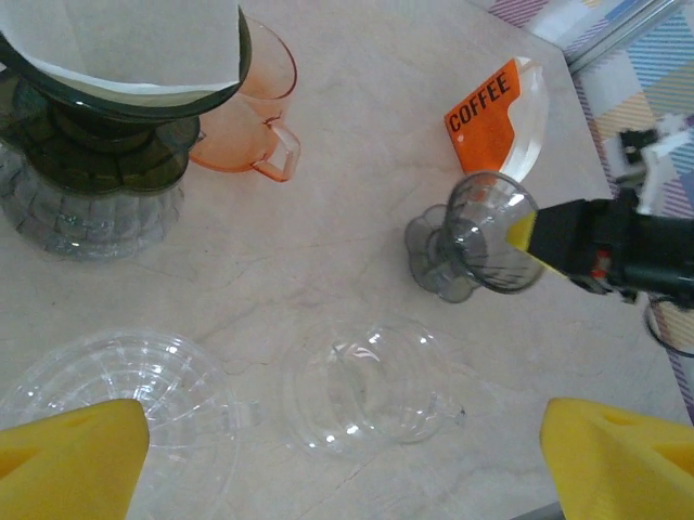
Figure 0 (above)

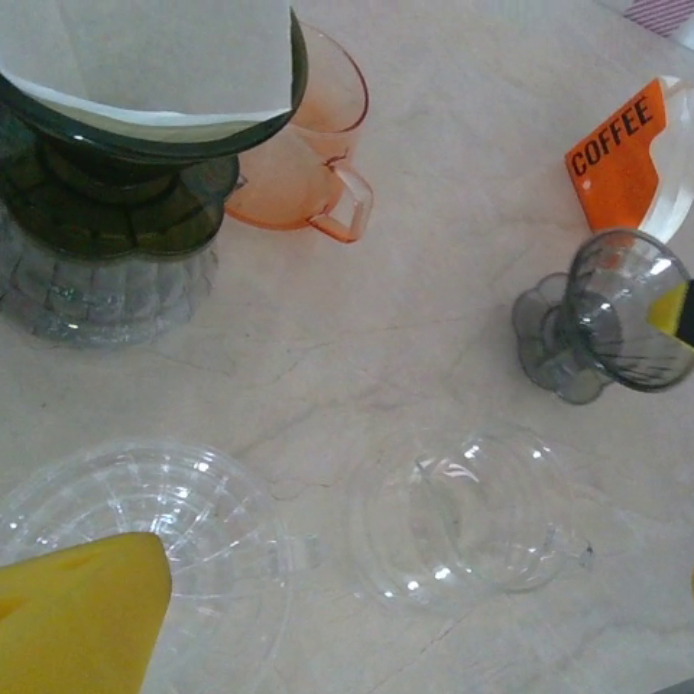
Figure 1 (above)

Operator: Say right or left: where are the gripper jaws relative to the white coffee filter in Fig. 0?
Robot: Right.
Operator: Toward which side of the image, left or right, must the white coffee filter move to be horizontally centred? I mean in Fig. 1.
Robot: Right.
